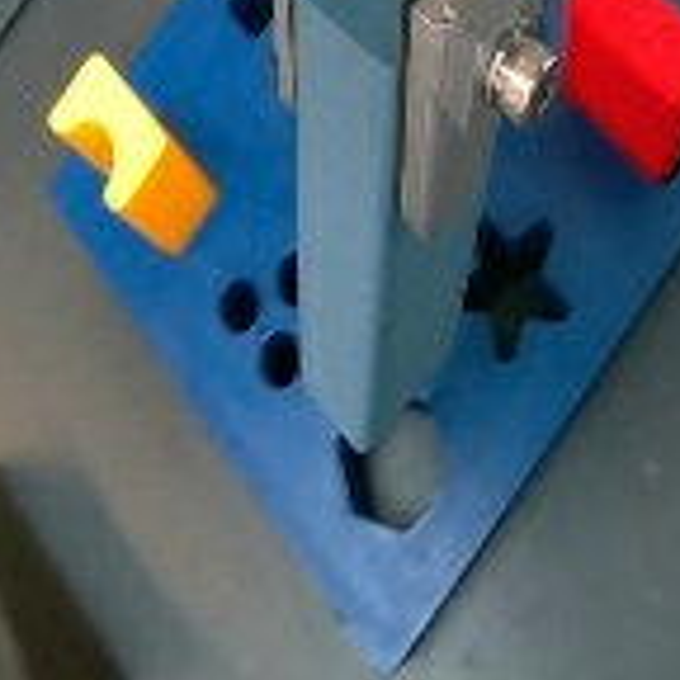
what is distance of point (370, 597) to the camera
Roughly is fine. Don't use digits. Two hundred eighty-three millimetres
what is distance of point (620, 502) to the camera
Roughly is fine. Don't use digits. Three hundred twelve millimetres
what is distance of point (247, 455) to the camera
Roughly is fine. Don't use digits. Three hundred three millimetres
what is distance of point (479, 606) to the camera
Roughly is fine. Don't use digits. Three hundred twenty-one millimetres
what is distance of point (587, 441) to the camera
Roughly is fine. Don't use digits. Three hundred nineteen millimetres
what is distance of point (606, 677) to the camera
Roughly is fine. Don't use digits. Three hundred five millimetres
